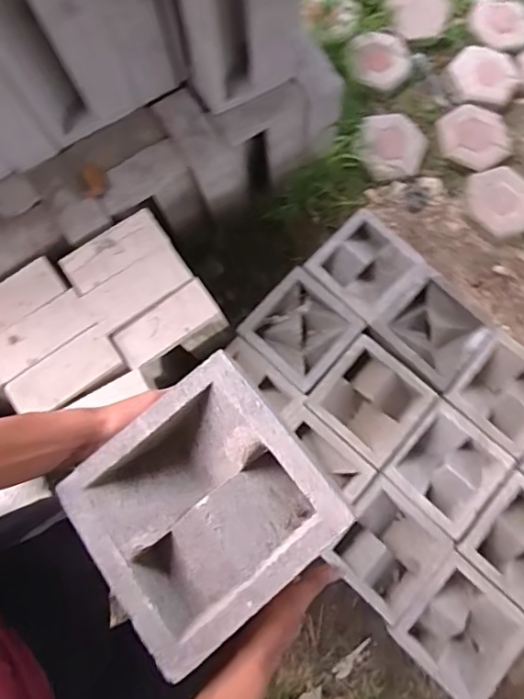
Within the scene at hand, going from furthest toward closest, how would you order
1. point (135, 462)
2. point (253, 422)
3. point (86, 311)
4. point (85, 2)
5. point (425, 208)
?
point (425, 208)
point (86, 311)
point (85, 2)
point (135, 462)
point (253, 422)

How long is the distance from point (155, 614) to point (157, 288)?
677 millimetres

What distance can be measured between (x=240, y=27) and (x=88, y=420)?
2.644ft

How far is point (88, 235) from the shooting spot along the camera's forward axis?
1.073 m

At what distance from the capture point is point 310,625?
1351 millimetres

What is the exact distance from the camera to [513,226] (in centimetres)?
143.2

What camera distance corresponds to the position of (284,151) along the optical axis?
4.117 ft

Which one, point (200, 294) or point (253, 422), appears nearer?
point (253, 422)

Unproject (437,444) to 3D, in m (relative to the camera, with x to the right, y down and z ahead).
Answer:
(0.373, 0.192, 1.119)

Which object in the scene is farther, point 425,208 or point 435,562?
point 425,208

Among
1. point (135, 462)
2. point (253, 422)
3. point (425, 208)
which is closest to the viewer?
point (253, 422)

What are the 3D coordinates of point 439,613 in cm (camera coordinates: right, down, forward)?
(34.9, 50.3, 107.3)

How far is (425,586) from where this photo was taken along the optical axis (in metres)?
1.067

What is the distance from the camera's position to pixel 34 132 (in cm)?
100.5

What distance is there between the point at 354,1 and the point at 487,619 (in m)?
1.600

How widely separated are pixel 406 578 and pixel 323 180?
0.981 meters

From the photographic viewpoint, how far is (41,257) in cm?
107.0

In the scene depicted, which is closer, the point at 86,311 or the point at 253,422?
the point at 253,422

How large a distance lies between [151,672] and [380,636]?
0.792 m

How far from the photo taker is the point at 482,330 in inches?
44.25

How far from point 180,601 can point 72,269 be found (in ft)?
2.383

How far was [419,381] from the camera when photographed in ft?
3.643

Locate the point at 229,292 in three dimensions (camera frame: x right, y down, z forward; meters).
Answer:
(-0.086, -0.169, 1.484)
